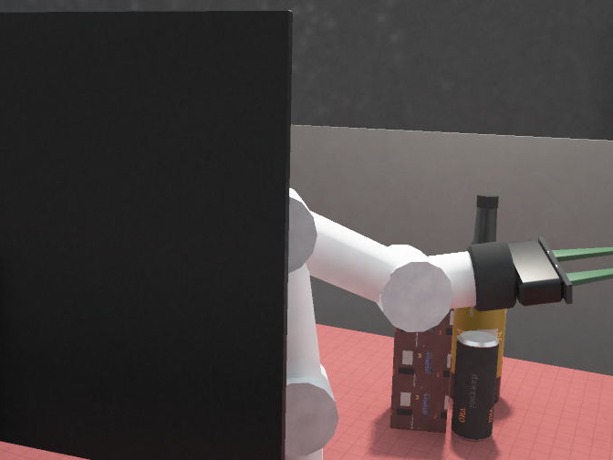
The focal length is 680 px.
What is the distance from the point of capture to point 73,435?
617 mm

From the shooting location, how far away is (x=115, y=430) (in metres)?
0.601

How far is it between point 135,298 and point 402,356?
0.423m

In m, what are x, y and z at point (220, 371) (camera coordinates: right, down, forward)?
(-0.069, 0.115, 0.555)

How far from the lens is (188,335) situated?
559mm

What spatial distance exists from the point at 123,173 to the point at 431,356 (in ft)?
1.611

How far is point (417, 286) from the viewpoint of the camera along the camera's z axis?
70.2cm

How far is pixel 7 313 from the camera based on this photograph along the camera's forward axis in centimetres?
61.8

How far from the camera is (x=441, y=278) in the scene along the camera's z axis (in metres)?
0.703

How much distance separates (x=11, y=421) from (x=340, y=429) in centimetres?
41.8

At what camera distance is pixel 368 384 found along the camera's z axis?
3.414ft

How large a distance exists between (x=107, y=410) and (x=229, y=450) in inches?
4.61

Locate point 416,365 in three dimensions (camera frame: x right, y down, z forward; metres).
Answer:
(0.143, 0.176, 0.880)

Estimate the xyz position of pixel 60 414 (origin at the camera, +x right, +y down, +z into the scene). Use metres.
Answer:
(-0.218, 0.164, 0.618)

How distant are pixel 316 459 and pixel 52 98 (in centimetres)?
42.2

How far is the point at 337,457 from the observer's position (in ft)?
2.714

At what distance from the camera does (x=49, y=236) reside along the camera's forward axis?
0.588 meters
